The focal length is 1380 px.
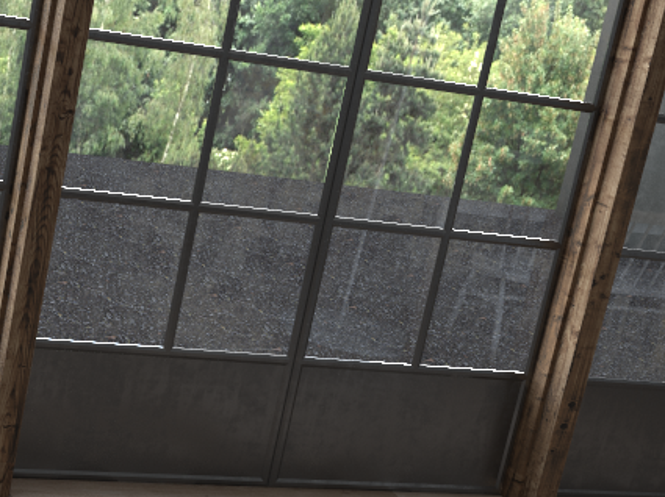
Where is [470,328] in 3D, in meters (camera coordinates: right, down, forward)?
(0.41, 0.25, 4.37)

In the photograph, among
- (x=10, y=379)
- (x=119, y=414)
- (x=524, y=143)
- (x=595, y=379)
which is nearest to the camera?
(x=10, y=379)

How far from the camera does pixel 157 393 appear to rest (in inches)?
156

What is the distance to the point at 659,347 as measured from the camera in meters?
4.71

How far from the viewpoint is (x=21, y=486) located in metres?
3.79

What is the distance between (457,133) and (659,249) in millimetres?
867

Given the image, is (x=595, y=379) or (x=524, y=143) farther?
(x=595, y=379)

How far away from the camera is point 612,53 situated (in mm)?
4306

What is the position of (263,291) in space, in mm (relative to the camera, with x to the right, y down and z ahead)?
(-200, 125, 4020)

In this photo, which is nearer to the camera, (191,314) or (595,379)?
(191,314)

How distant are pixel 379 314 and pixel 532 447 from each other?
71 cm

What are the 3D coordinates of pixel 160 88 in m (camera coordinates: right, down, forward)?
(-0.46, -0.43, 3.71)

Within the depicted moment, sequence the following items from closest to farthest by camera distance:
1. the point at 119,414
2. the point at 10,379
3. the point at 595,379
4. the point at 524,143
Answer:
1. the point at 10,379
2. the point at 119,414
3. the point at 524,143
4. the point at 595,379

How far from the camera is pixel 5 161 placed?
357 centimetres

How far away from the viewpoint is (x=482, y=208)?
14.0 feet

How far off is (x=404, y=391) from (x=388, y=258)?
44 centimetres

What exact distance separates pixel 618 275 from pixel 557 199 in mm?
369

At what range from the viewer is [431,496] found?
175 inches

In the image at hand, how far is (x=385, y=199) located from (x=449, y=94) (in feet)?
1.16

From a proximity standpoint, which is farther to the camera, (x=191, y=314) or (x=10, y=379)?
(x=191, y=314)

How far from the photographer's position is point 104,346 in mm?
3840

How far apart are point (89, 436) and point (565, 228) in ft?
5.25

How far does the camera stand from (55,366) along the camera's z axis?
149 inches
